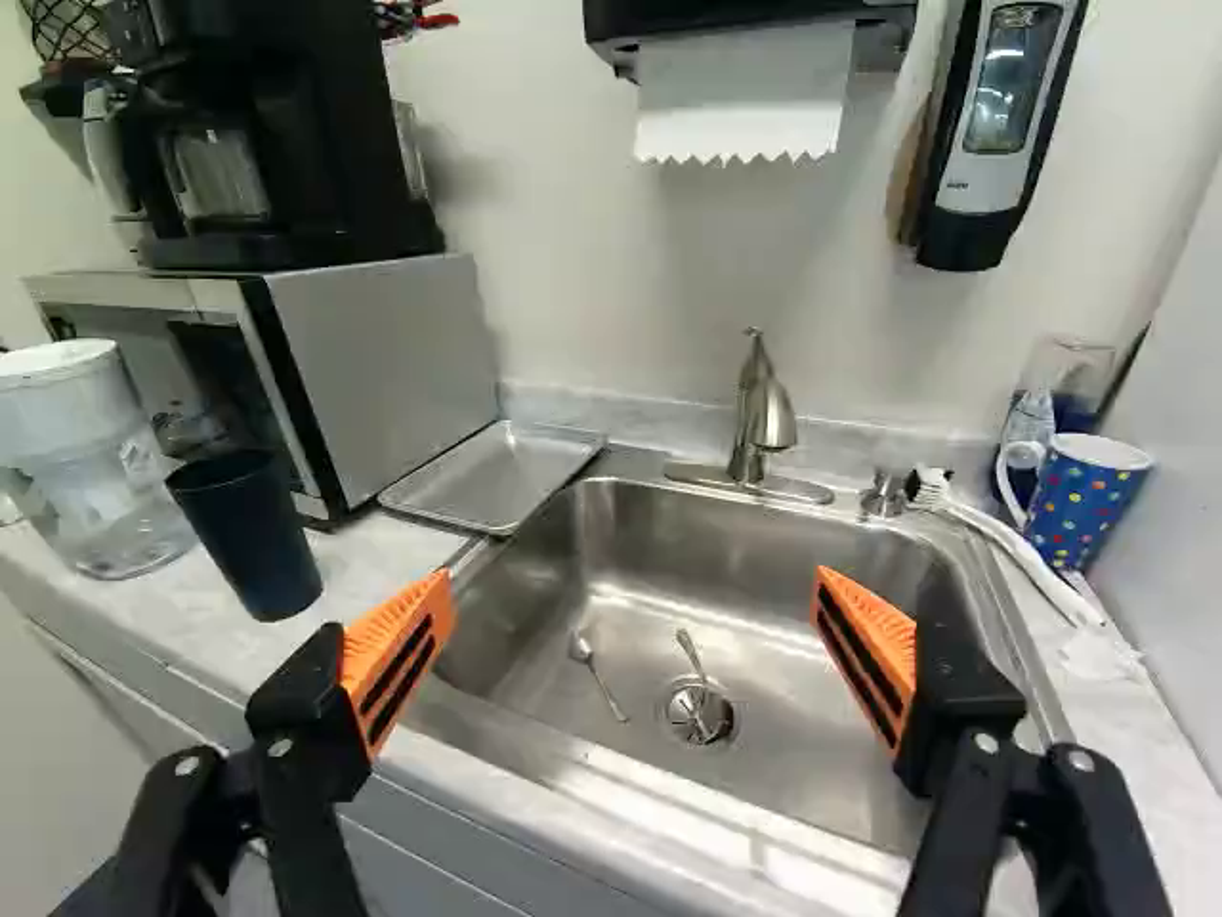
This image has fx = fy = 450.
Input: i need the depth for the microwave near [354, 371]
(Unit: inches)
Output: The camera is 22.5 in from the microwave near [354, 371].
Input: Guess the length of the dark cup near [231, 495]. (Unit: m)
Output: 0.179 m.
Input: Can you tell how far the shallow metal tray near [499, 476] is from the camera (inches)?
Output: 28.8 in from the camera.
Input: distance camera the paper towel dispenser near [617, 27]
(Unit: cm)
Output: Depth: 40.8 cm.
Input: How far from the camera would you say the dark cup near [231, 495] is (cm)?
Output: Around 40.4 cm.
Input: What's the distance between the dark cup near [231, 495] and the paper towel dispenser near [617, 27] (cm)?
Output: Around 55.6 cm, point to point.
